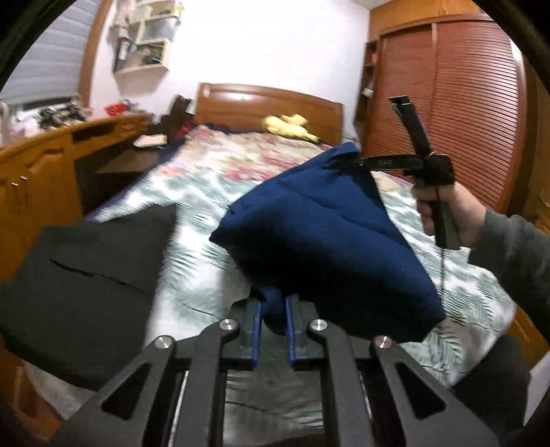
What's the extra depth of the spot at (290, 81) beyond the spot at (175, 129)? Answer in a sentence.
Taking the spot at (175, 129) as the reference, the spot at (290, 81) is farther away by 53.1 centimetres.
Between the spot at (175, 129) and the spot at (198, 149), what's the distance? Answer in a sentence.
The distance from the spot at (175, 129) to the spot at (198, 149) is 27.2 centimetres.
With the spot at (363, 346) as zero, what's the depth of the spot at (182, 316)? Answer in a sentence.
The spot at (182, 316) sits deeper in the scene than the spot at (363, 346), by 15.6 centimetres.
How far away does the spot at (109, 153) sit from the point where this was shot? Answer in a sentence.
The z-distance from the camera to the spot at (109, 153) is 104.8 centimetres.
What's the 3D distance the spot at (363, 346) to the spot at (378, 177)? Answer in a sentence.
Taking depth into account, the spot at (363, 346) and the spot at (378, 177) are 116.2 centimetres apart.
Distance of the spot at (198, 149) from the lens? Answer in a sentence.
The estimated depth of the spot at (198, 149) from the camera is 115.7 centimetres.
Depth of the spot at (378, 177) from the viewer? Answer in a sentence.
From where the picture was taken, the spot at (378, 177) is about 103.7 centimetres away.
Based on this photo, what's the distance between the spot at (290, 81) and the spot at (109, 153)? Answer in a sentence.
Taking depth into account, the spot at (290, 81) and the spot at (109, 153) are 173.5 centimetres apart.
